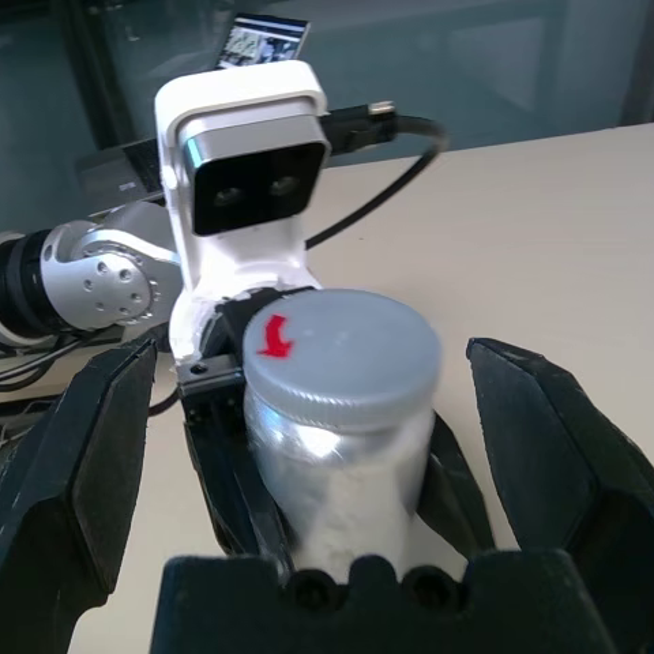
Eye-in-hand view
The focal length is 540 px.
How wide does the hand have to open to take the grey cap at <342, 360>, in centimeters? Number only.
4.7
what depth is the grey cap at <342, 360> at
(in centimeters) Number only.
13.0
